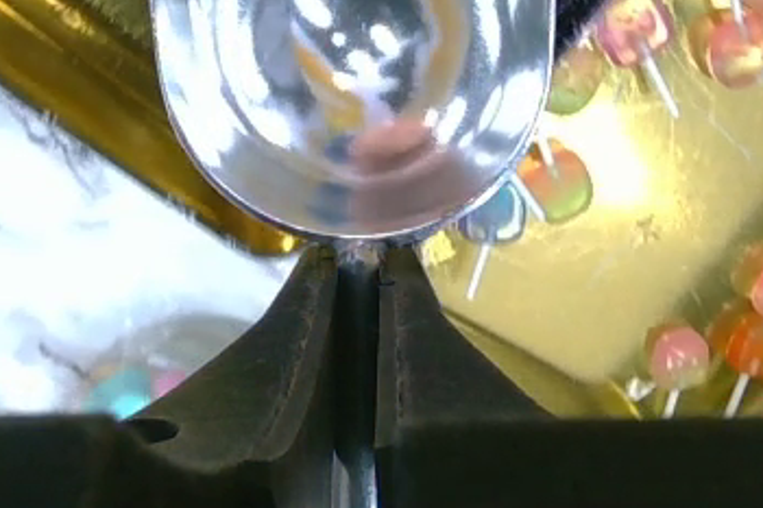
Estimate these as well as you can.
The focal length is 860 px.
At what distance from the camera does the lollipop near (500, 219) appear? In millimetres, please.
253 mm
